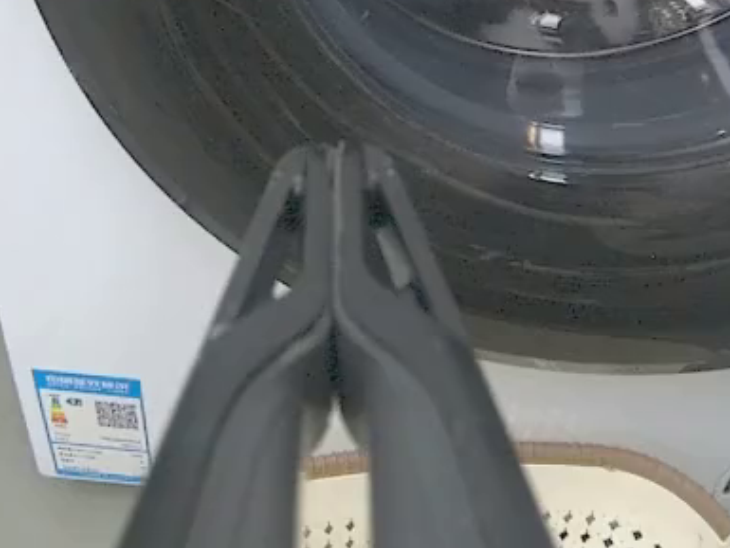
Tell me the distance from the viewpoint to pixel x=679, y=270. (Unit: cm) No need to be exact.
43 cm
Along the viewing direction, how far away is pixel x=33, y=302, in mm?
544 mm
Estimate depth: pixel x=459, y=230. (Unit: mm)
438 mm
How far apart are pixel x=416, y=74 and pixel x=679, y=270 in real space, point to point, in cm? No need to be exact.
15 cm
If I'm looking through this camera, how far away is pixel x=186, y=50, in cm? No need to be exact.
39 cm
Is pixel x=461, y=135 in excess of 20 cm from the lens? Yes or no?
Yes
